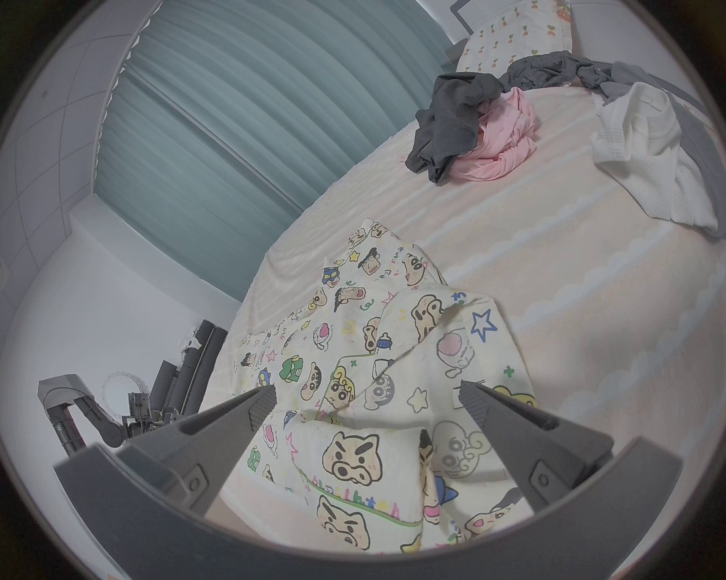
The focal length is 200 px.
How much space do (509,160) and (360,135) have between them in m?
1.352

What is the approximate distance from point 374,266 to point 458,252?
128 mm

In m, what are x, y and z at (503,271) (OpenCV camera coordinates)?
(0.135, -0.018, 0.162)

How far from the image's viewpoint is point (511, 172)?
20.9cm

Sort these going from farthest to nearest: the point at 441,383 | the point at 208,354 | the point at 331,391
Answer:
the point at 208,354 → the point at 331,391 → the point at 441,383

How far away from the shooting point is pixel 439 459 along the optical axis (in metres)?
0.105

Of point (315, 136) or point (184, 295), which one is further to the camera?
point (184, 295)

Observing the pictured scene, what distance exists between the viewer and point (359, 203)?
55.5 cm

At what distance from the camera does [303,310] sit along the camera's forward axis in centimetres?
37.1

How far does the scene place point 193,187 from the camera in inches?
49.94

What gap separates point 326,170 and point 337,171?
80 millimetres

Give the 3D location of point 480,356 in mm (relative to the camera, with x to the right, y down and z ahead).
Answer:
(95, 53, 137)

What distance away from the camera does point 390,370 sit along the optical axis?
0.630 ft

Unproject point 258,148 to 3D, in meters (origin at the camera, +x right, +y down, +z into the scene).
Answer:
(-0.786, -1.072, 1.179)

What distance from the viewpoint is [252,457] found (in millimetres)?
236

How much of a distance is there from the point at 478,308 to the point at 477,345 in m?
0.032

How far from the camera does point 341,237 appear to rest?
19.11 inches

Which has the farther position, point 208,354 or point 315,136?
point 208,354

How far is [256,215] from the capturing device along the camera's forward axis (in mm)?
1575

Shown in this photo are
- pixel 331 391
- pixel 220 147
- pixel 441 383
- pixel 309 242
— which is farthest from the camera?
pixel 220 147

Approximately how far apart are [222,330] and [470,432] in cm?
262.0

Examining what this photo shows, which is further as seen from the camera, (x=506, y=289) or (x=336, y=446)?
(x=506, y=289)

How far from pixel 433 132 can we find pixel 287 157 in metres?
1.384
